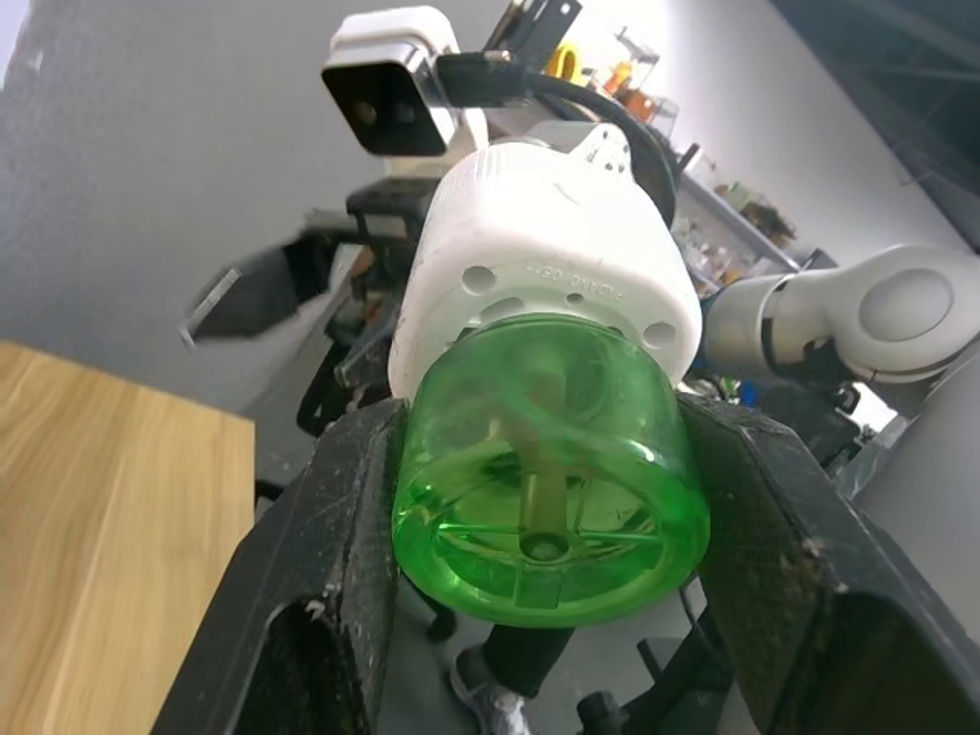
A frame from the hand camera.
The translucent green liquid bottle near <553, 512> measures 4 centimetres across.
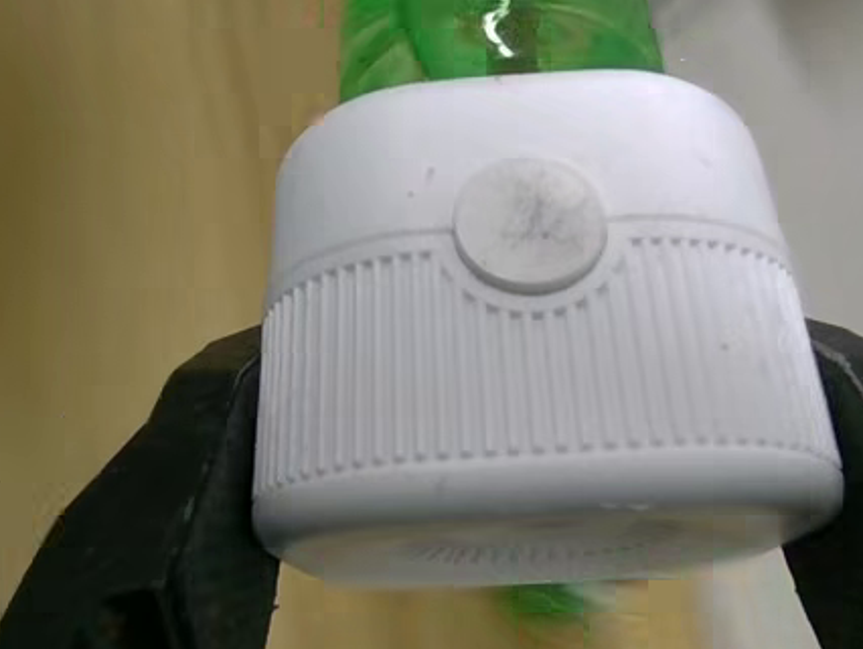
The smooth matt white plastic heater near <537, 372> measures 5 centimetres across.
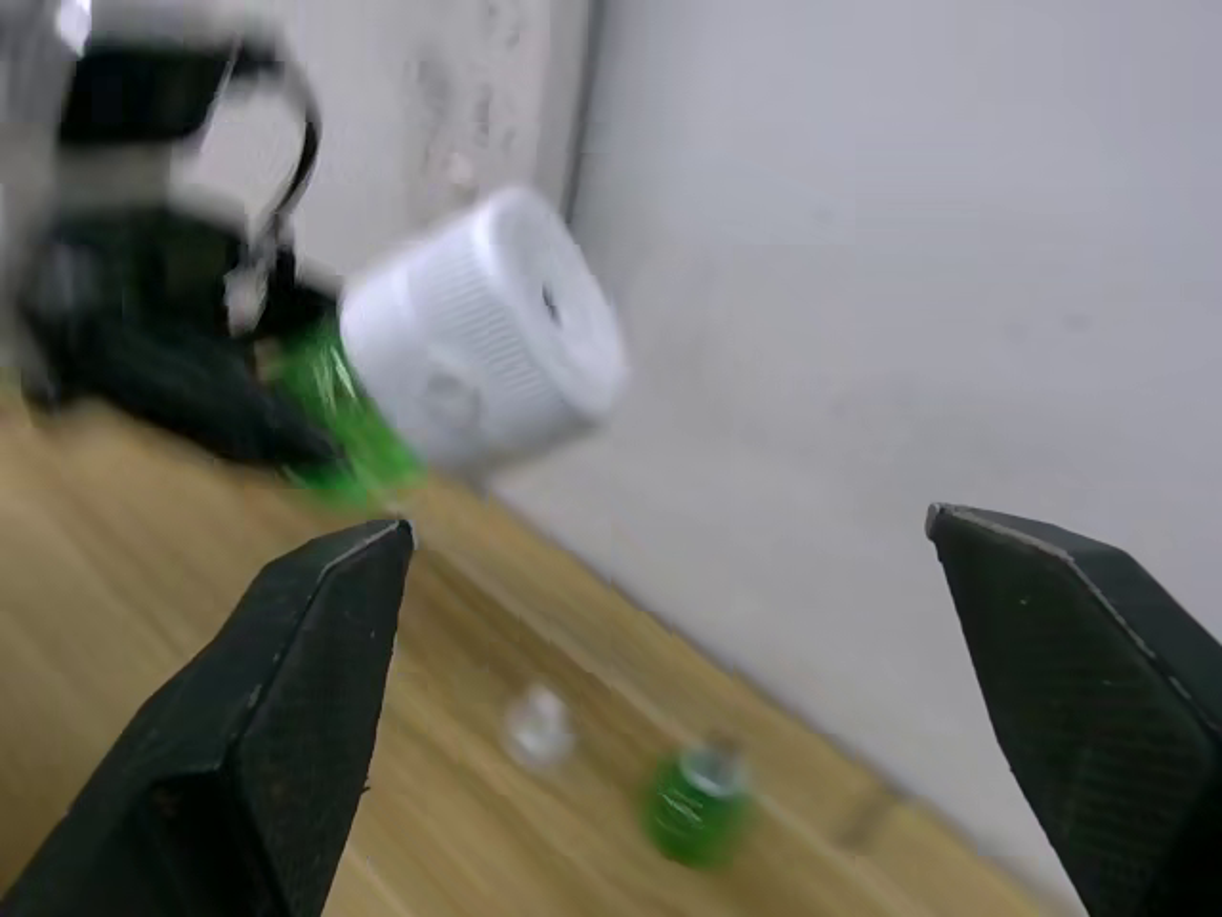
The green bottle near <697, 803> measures 4 centimetres across.
